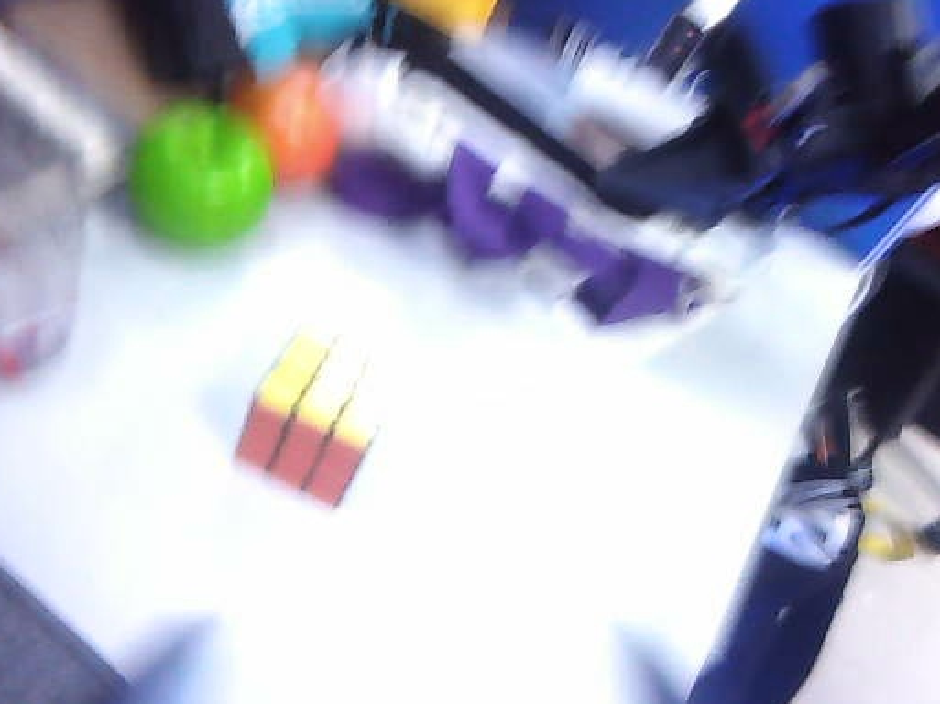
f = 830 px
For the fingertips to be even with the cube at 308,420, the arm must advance 231 mm.
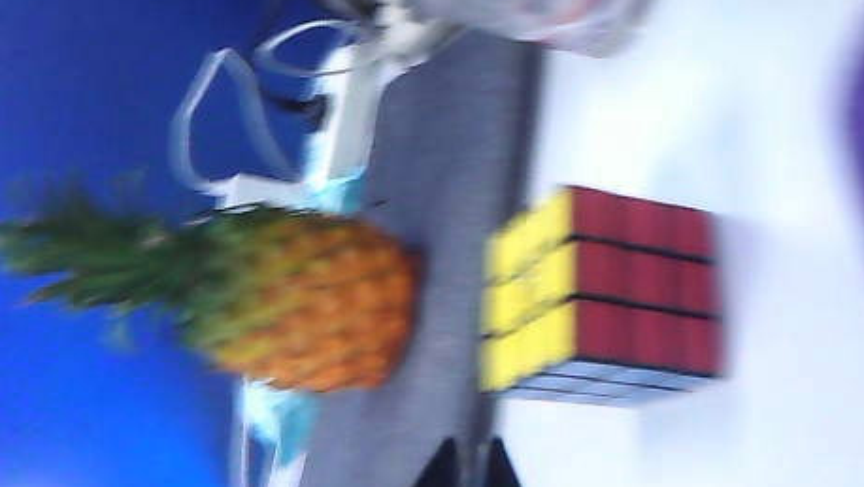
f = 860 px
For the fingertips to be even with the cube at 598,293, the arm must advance 139 mm.
